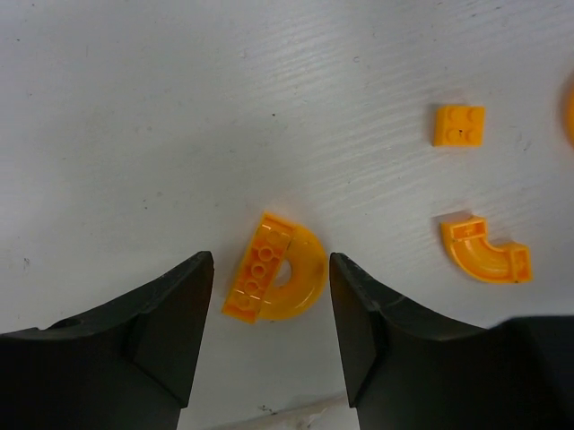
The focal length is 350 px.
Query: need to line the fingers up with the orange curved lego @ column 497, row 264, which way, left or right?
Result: Right
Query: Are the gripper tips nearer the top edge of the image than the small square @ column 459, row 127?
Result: No
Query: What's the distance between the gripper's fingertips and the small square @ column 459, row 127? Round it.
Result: 9 centimeters
